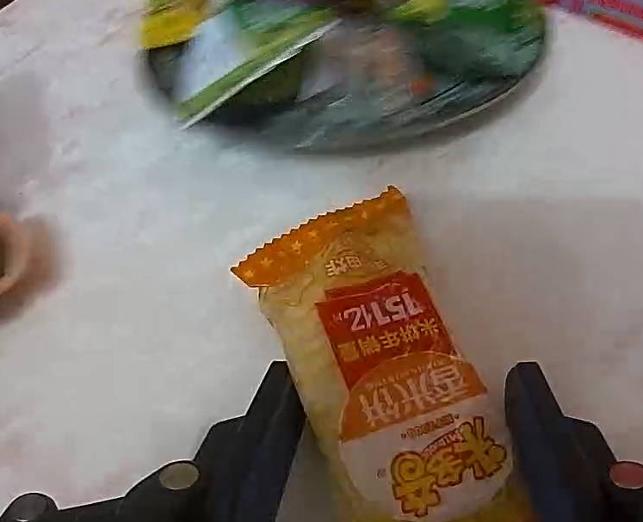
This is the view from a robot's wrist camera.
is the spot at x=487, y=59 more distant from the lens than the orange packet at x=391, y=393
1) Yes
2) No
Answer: 1)
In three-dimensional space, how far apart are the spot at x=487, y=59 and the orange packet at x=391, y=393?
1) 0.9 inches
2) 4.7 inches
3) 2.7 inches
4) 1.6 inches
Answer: 2)
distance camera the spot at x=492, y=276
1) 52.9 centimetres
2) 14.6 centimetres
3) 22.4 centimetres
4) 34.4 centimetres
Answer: 2)
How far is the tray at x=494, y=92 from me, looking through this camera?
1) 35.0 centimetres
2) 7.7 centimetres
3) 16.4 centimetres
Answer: 3)
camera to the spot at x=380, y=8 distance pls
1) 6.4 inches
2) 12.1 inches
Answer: 1)
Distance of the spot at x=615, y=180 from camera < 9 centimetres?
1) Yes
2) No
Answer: 2)
